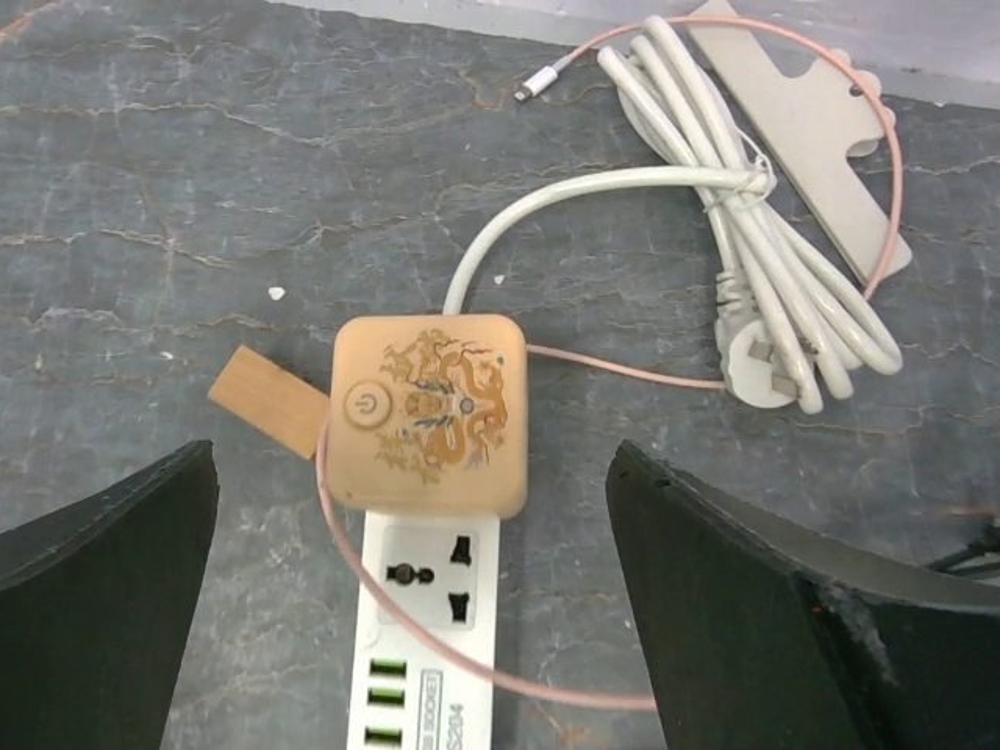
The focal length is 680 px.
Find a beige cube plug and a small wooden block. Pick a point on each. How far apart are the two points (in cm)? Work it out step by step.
Beige cube plug: pixel (428, 378), depth ≈ 19.2 cm
Small wooden block: pixel (258, 389), depth ≈ 26.4 cm
Offset across the image ≈ 6.6 cm
Depth offset = 26.4 − 19.2 = 7.2 cm
Straight-line distance = √(offset across the image² + depth offset²) = √(6.6² + 7.2²) = 9.8 cm
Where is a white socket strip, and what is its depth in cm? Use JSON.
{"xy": [419, 703], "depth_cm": 22.8}
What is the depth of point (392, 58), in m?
0.33
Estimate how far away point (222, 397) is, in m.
0.27
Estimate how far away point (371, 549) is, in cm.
24.2
